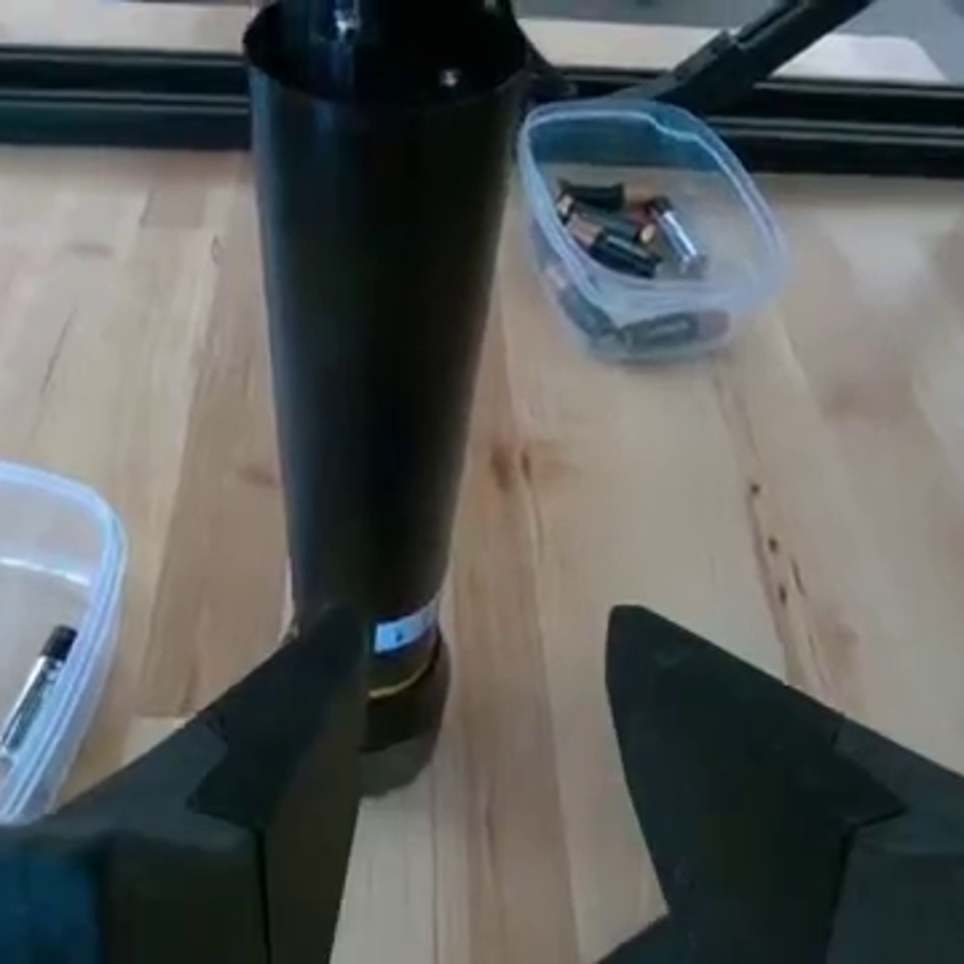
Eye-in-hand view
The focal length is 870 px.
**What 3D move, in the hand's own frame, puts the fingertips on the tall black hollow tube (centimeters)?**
1.3 cm to the left / 6.2 cm up / 1.5 cm forward

